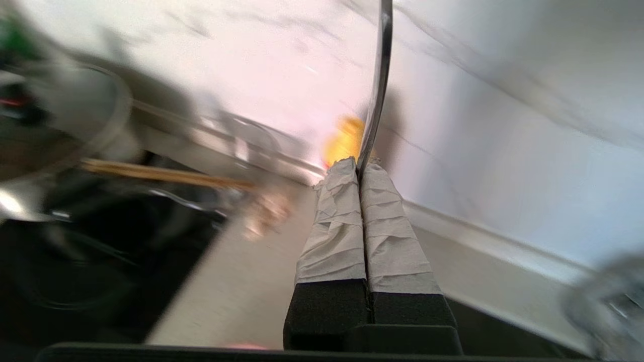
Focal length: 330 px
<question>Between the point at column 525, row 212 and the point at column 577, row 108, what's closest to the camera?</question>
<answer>the point at column 577, row 108</answer>
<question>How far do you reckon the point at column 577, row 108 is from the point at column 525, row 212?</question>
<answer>18.4 centimeters</answer>
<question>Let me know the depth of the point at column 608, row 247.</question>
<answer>45.7 centimeters</answer>
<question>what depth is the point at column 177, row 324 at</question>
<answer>45.3 centimeters</answer>
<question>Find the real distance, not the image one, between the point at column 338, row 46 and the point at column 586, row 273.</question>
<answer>50.4 centimeters</answer>
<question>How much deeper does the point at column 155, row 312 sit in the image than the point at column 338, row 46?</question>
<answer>8.0 centimeters</answer>
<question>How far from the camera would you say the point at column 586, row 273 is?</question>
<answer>50.1 centimeters</answer>
